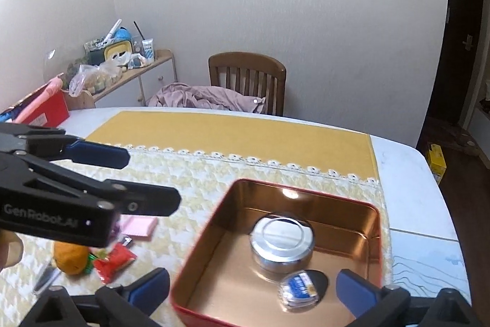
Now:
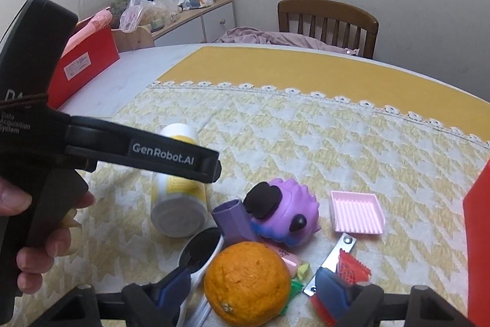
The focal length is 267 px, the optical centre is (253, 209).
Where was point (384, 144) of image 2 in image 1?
[191, 182]
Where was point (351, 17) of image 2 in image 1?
[267, 67]
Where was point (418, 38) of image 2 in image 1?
[335, 77]
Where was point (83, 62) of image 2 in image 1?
[41, 120]
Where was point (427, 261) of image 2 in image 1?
[177, 255]
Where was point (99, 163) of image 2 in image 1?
hidden
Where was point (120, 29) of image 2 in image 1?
[69, 93]
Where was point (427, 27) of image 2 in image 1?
[344, 65]
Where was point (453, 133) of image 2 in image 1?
[266, 166]
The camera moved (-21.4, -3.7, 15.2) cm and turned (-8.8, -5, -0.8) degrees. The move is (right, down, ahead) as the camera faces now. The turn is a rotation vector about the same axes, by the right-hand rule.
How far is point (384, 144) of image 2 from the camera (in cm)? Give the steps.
Same point in image 1: (191, 182)
Lens distortion: too large to triangulate
Depth by eye ≈ 27.1 cm
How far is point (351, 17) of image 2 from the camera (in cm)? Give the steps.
Same point in image 1: (267, 67)
Lens distortion: too large to triangulate
Depth by eye ≈ 73.4 cm
